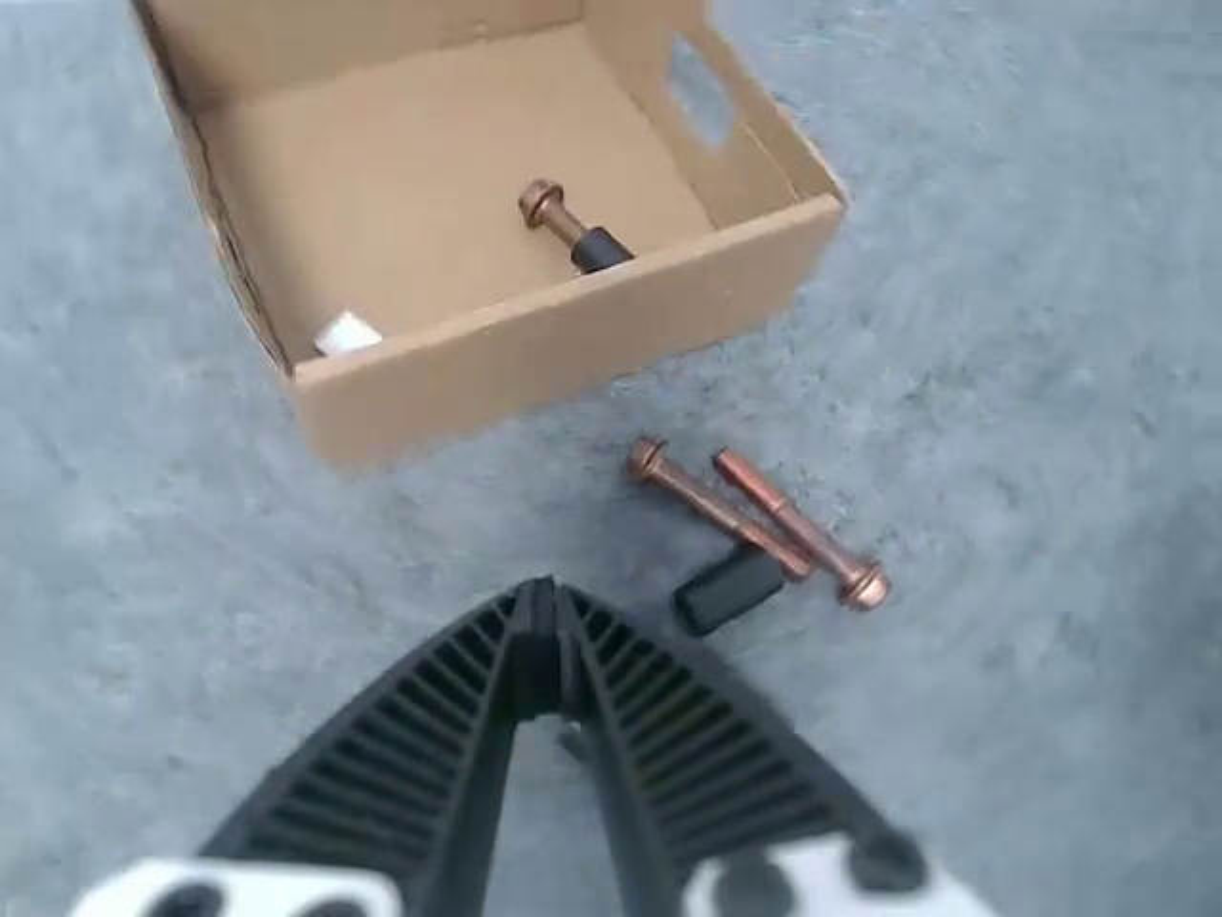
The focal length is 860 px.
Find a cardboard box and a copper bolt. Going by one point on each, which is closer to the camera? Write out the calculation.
Cardboard box: pixel (363, 138), depth ≈ 35.6 cm
Copper bolt: pixel (863, 581), depth ≈ 29.0 cm
Depths: 29.0 < 35.6
Closer: copper bolt
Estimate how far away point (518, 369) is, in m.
0.282
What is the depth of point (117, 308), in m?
0.308
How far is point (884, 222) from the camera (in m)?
0.382
